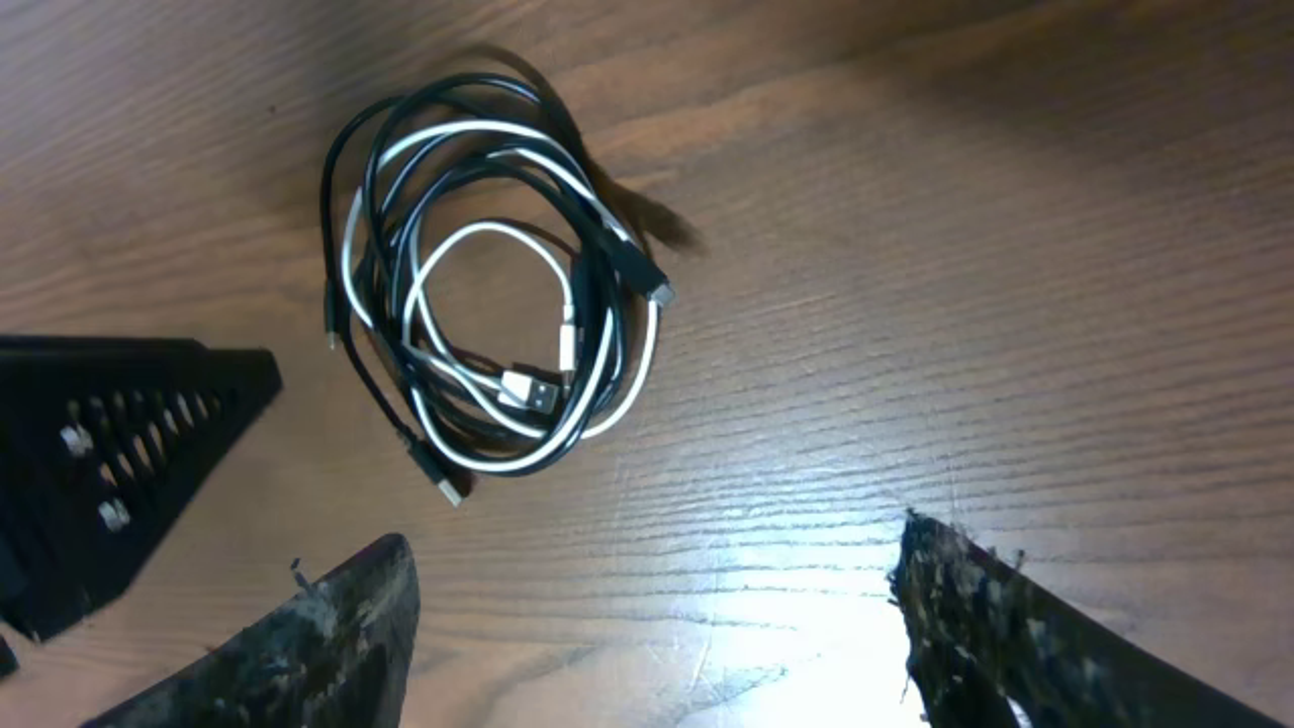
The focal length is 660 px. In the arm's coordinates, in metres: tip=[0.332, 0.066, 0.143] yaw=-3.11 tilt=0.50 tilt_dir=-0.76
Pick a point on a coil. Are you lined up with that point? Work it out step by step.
Coil: at (496, 286)
Going straight down, the gripper lands at: (797, 427)
Gap right in the picture ≈ -0.126 m
Gap up in the picture ≈ 0.052 m
Picture right, in the arm's axes = (cos(yaw), sin(yaw)) = (cos(-3.11), sin(-3.11)) = (-1.000, -0.032)
Picture up, in the arm's axes = (-sin(yaw), cos(yaw)) = (0.032, -1.000)
Move = gap right × picture right + gap up × picture up = -0.126 × (-1.000, -0.032) + 0.052 × (0.032, -1.000) = (0.128, -0.048) m
New position = tip + move = (0.332, 0.066) + (0.128, -0.048) = (0.460, 0.018) m
Distance to move = √(0.128² + (-0.048)²) = 0.137 m
Lined up (within 0.02 m)? 0.137 ≥ 0.02, so no
